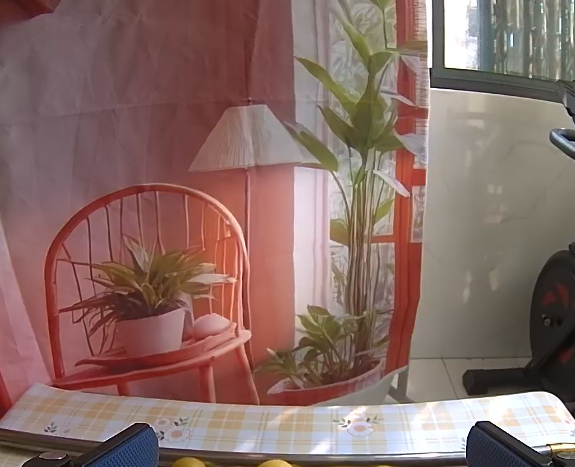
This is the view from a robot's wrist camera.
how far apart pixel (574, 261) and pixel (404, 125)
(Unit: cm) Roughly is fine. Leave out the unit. 65
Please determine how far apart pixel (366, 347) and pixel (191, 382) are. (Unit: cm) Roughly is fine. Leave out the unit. 46
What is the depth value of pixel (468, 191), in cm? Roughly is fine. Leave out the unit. 149
